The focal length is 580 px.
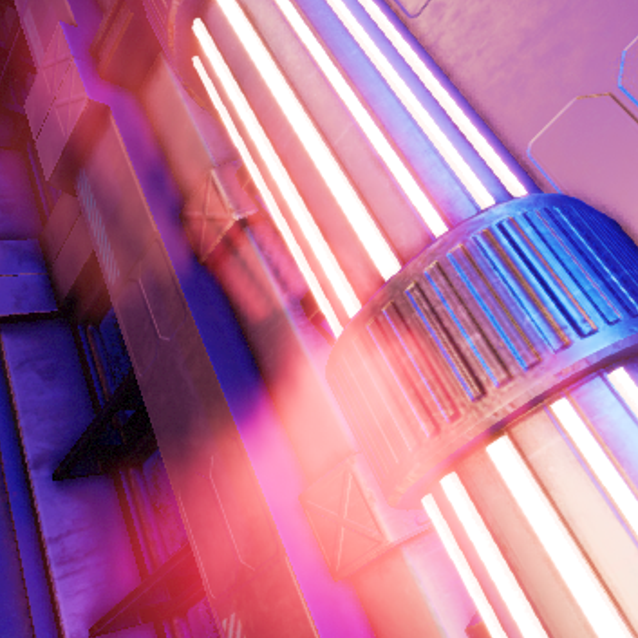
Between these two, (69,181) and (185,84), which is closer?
(185,84)

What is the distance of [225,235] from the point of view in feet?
10.6

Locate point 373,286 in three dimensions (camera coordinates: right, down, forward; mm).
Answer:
(145, -83, 1512)

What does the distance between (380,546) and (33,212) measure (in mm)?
5190

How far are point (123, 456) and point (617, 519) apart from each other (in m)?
4.06

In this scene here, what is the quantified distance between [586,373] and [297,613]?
5.87 ft

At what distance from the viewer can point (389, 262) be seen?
1448 millimetres

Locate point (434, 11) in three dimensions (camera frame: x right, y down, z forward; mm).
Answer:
(422, -1106, 2085)

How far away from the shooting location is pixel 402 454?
1.32 meters

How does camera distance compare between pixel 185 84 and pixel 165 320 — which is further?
pixel 165 320

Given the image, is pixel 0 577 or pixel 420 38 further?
pixel 0 577

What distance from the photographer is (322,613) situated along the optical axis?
237 cm

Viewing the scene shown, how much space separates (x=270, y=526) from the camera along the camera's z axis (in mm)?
2534

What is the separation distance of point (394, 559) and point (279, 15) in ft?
6.87

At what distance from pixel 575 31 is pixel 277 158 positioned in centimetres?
98

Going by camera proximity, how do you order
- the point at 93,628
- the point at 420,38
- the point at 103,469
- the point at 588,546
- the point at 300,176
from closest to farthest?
the point at 588,546
the point at 300,176
the point at 420,38
the point at 93,628
the point at 103,469

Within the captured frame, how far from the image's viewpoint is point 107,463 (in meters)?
4.56

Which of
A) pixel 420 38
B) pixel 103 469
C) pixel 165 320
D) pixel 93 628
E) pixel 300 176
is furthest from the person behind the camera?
pixel 103 469

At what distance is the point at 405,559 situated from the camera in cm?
237

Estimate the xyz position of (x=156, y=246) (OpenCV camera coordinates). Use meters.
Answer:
(-0.92, -0.41, 3.34)

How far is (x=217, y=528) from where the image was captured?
279cm

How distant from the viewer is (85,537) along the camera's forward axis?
430cm

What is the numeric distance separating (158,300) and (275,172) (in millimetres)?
1709
